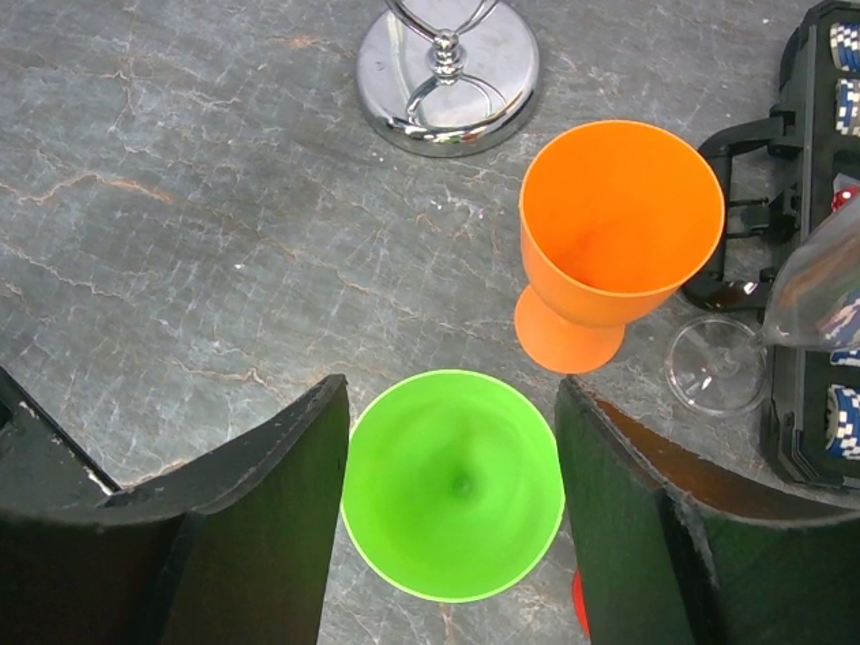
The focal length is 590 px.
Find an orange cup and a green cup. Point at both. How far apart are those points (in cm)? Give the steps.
Orange cup: pixel (623, 205), depth ≈ 30.6 cm
Green cup: pixel (454, 491), depth ≈ 31.2 cm
Offset in the image plane ≈ 17.4 cm
Depth offset = 31.2 − 30.6 = 0.6 cm
Distance = √(offset in the image plane² + depth offset²) = √(17.4² + 0.6²) = 17.4 cm
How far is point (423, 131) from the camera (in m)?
0.434
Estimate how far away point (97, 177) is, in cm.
45.4
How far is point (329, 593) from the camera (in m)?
0.359
